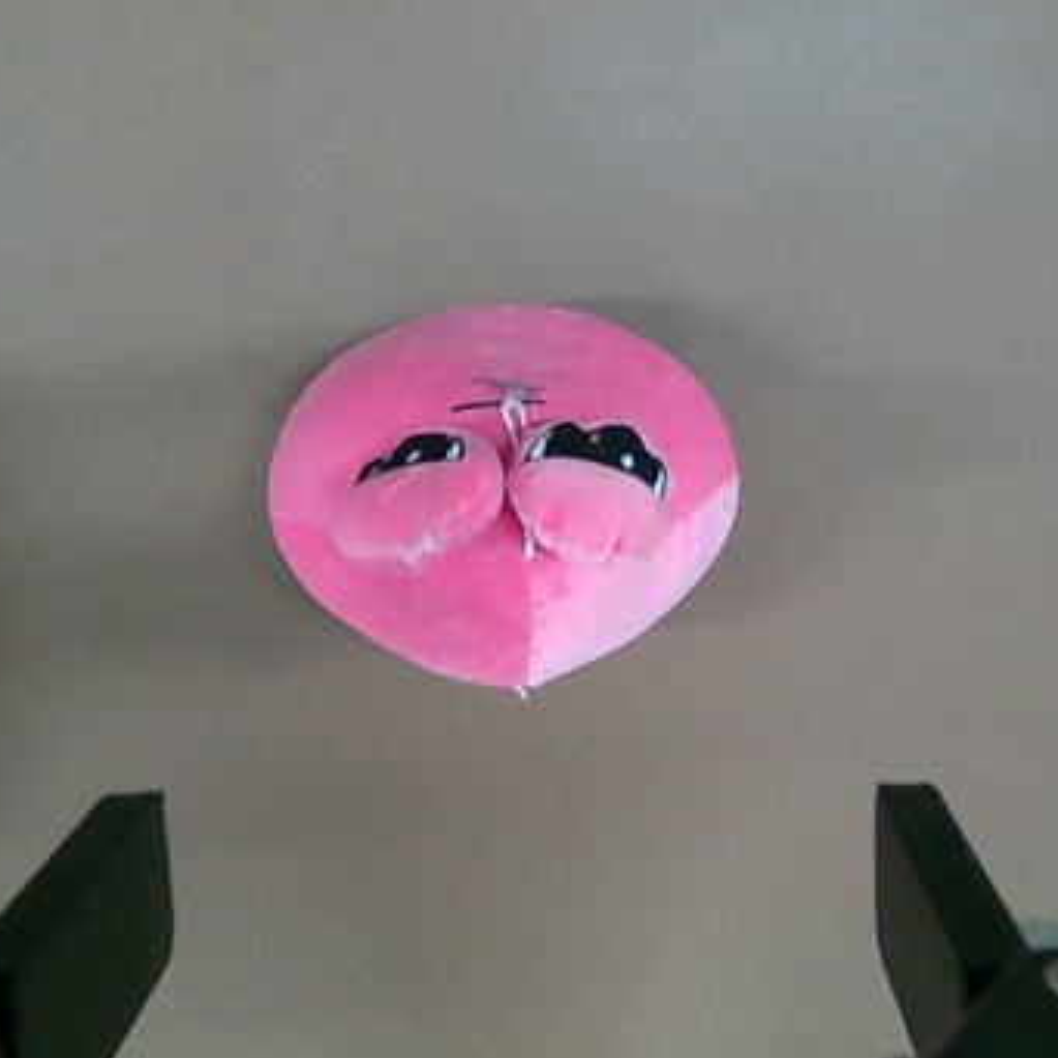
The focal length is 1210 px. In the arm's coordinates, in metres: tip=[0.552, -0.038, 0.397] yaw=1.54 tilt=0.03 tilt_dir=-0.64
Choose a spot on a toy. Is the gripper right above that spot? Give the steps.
Toy: at (504, 479)
Going straight down, the gripper lands at: (576, 450)
Gap right in the picture ≈ -0.024 m
Gap up in the picture ≈ -0.010 m
Picture right, in the arm's axes = (cos(yaw), sin(yaw)) = (cos(1.54), sin(1.54)) = (0.031, 1.000)
Picture up, in the arm's axes = (-sin(yaw), cos(yaw)) = (-1.000, 0.031)
Move = gap right * picture right + gap up * picture up = -0.024 * (0.031, 1.000) + (-0.010) * (-1.000, 0.031) = (0.009, -0.024) m
Target = tip + move = (0.552, -0.038) + (0.009, -0.024) = (0.561, -0.062) m
Length of the move = sqrt(0.009^2 + (-0.024)^2) = 0.026 m
Lined up (within 0.02 m)? 0.026 >= 0.02, so no
